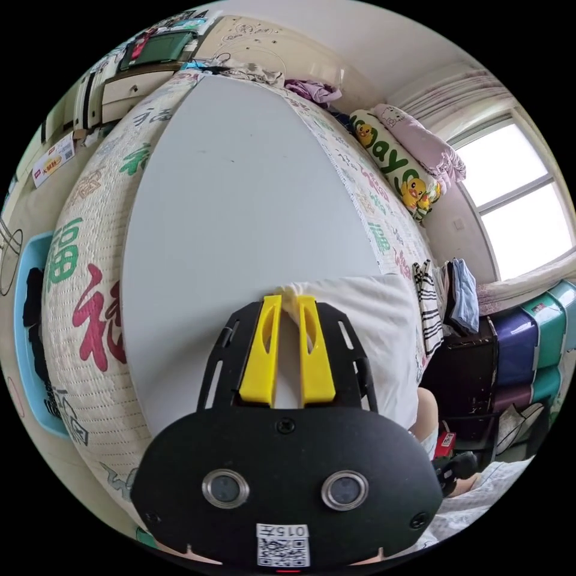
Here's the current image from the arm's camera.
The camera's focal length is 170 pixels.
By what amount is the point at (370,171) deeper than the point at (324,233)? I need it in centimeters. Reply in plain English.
48.3 centimetres.
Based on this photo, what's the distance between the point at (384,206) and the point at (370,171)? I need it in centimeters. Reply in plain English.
37.0 centimetres or so.
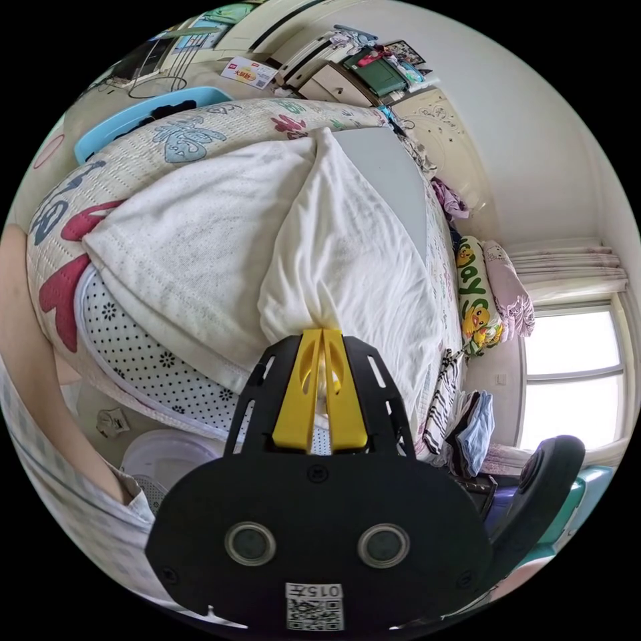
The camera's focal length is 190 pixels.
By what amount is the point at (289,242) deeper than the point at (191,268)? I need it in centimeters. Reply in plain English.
4.7 centimetres.
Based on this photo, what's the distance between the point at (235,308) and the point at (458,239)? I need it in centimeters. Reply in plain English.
234.4 centimetres or so.
